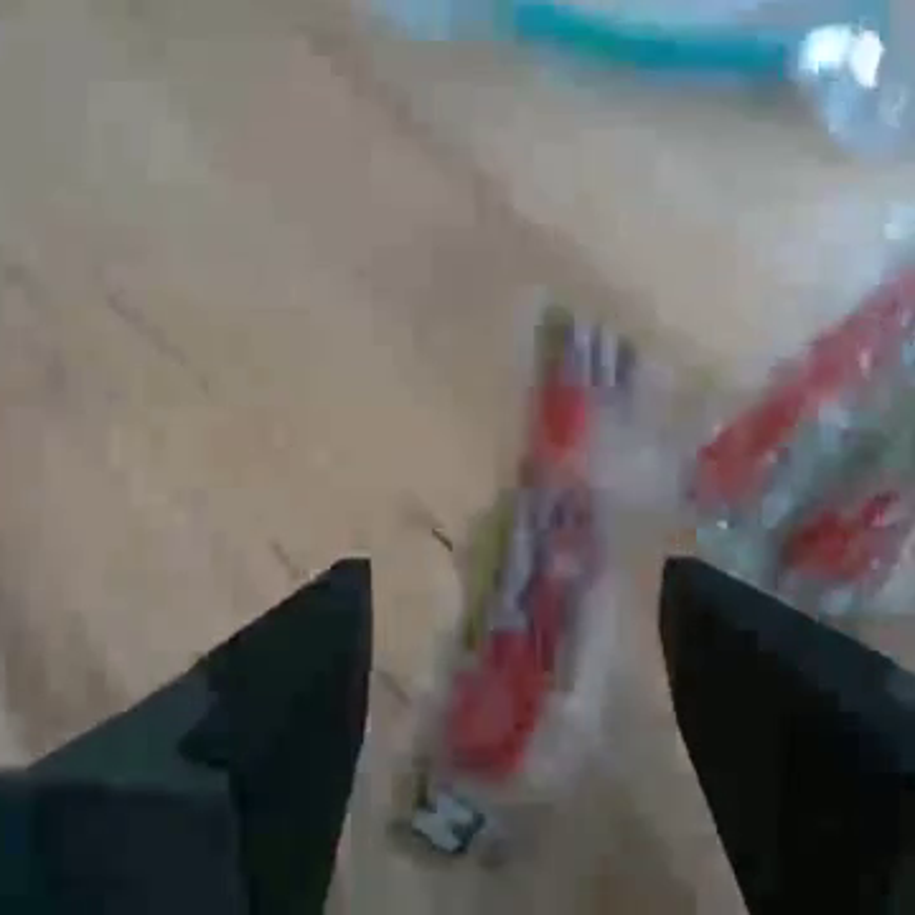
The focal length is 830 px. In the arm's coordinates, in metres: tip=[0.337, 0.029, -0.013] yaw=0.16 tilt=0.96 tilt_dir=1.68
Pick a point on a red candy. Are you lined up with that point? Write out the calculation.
Red candy: at (524, 611)
Spot straight below the gripper: (523, 627)
Gap right in the picture ≈ 0.000 m
Gap up in the picture ≈ 0.003 m
Picture right, in the arm's axes = (cos(yaw), sin(yaw)) = (cos(0.16), sin(0.16)) = (0.987, 0.159)
Picture up, in the arm's axes = (-sin(yaw), cos(yaw)) = (-0.159, 0.987)
Move = gap right × picture right + gap up × picture up = 0.000 × (0.987, 0.159) + 0.003 × (-0.159, 0.987) = (0.000, 0.003) m
Goal = tip + move = (0.337, 0.029) + (0.000, 0.003) = (0.337, 0.032) m
Distance to move = √(0.000² + 0.003²) = 0.003 m
Lined up (within 0.02 m)? 0.003 < 0.02, so yes
